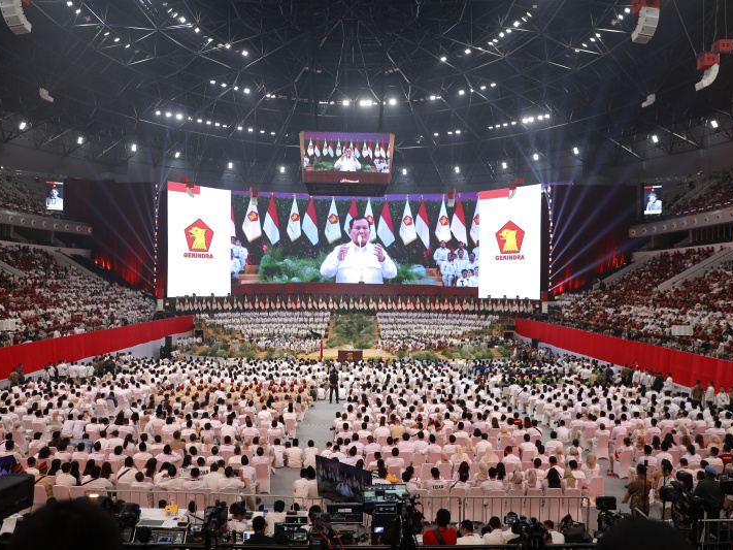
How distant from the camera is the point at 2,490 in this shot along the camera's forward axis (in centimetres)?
389

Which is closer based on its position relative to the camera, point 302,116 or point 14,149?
point 14,149

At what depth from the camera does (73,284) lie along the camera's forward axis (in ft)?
114

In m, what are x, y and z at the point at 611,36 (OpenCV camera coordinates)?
(13.22, -12.83, 29.65)

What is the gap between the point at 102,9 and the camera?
1045 inches

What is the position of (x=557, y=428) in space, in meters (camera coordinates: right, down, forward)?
(4.76, 3.83, 13.72)

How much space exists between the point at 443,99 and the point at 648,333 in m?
22.3

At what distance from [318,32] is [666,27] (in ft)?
59.2

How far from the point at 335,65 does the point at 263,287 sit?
18.3 metres

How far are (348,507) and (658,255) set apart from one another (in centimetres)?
3816

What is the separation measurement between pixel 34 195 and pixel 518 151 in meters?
37.7

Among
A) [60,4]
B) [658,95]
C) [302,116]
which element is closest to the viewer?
[60,4]

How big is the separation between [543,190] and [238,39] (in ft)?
77.9

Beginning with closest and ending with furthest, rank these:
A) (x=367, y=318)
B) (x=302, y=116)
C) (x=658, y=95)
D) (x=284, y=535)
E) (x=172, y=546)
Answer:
(x=172, y=546)
(x=284, y=535)
(x=658, y=95)
(x=367, y=318)
(x=302, y=116)

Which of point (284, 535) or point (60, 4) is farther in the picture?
point (60, 4)

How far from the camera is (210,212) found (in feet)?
123

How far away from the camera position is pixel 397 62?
34.8m

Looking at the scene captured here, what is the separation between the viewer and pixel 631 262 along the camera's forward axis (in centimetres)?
4105

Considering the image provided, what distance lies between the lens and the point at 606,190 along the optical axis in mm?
41702

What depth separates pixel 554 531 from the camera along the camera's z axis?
7197 mm

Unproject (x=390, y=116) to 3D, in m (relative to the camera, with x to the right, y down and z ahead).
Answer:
(1.99, -13.26, 45.97)

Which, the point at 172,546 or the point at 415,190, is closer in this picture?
the point at 172,546

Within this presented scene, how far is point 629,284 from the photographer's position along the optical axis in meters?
35.7
